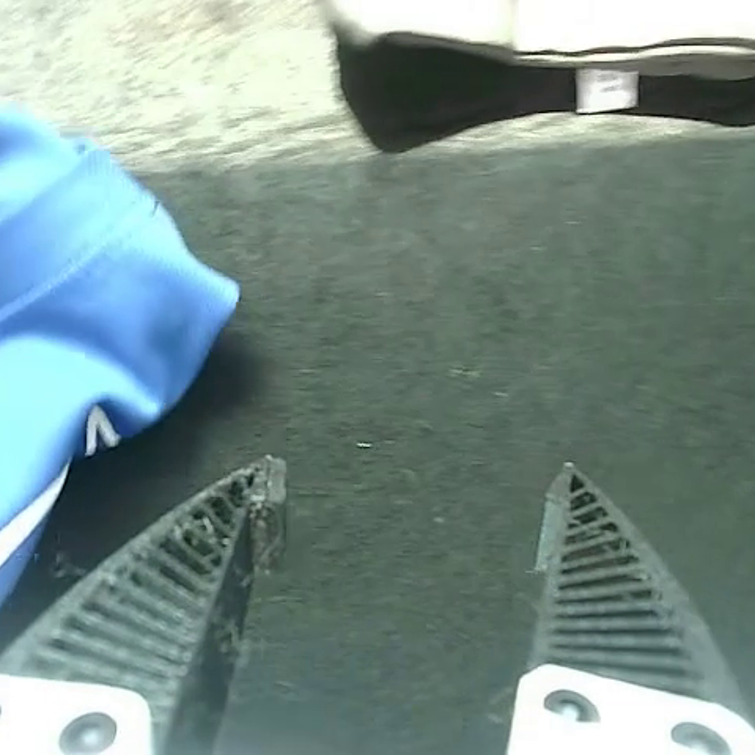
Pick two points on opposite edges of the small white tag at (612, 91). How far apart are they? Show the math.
Physical size ≈ 2.0 cm
Edge pixels: (578, 91), (637, 91)
Apparent size = 637 - 578 = 59 px
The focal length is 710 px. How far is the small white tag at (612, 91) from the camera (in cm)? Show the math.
Depth = focal length · physical size / apparent size = 710 · 2.0 / 59 = 24.1 cm
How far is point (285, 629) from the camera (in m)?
0.22
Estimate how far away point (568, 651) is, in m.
0.09
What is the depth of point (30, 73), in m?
0.23
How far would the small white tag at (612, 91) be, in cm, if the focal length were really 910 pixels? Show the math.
Depth = focal length · physical size / apparent size = 910 · 2.0 / 59 = 30.8 cm
